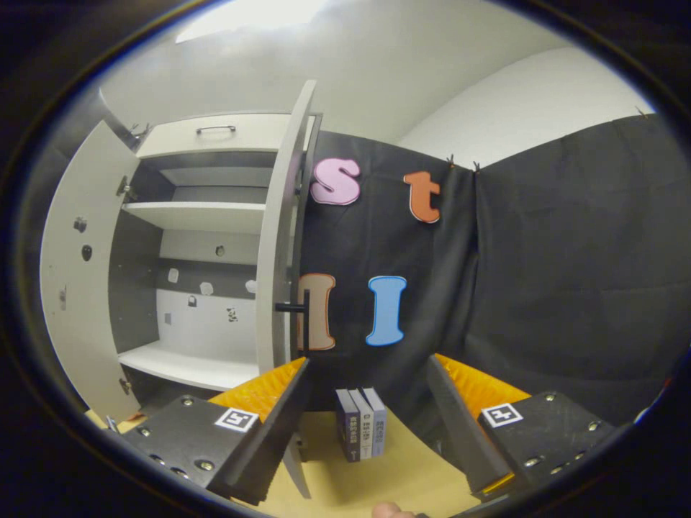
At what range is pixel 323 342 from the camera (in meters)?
0.788

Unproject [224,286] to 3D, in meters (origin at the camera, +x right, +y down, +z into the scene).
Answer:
(-0.421, 0.105, 0.706)

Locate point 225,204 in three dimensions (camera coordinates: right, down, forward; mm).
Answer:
(-282, -143, 469)

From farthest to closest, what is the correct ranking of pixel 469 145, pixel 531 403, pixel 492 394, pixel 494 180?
pixel 469 145, pixel 494 180, pixel 492 394, pixel 531 403

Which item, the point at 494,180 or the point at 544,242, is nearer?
the point at 544,242

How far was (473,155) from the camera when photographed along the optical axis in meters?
1.071

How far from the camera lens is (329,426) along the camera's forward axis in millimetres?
658

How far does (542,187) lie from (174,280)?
54.71 inches

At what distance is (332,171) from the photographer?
880 millimetres

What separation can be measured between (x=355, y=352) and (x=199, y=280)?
2.117 ft

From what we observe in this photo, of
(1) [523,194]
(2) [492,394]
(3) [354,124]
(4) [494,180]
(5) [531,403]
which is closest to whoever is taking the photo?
(5) [531,403]

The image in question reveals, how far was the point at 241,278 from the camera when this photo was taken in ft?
2.383

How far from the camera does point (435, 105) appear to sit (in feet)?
4.680

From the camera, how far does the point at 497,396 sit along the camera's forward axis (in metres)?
0.077

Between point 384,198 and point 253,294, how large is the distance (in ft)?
2.159

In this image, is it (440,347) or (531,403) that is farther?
(440,347)

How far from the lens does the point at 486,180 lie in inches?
33.52

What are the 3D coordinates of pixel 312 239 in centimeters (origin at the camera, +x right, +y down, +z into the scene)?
(-12.2, -8.0, 83.5)

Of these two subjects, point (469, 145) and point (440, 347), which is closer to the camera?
point (440, 347)

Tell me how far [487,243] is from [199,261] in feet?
3.648

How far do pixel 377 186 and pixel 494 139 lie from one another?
2.676 ft

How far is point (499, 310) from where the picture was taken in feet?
2.314

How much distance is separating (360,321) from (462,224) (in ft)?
2.082
